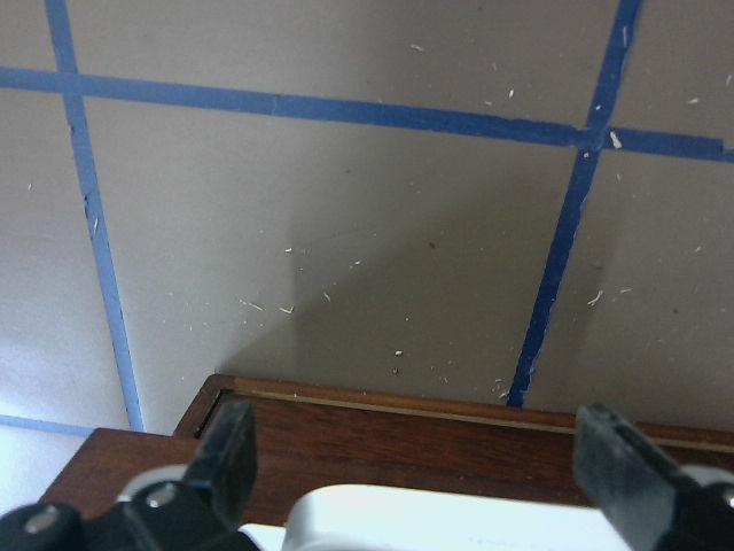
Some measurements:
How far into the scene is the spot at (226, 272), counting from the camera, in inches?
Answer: 11
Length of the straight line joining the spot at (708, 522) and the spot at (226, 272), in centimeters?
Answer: 25
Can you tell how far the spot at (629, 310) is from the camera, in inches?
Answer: 11
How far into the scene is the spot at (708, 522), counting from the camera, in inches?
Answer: 3
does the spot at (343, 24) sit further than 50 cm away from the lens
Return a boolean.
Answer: false
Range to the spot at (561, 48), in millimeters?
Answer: 217
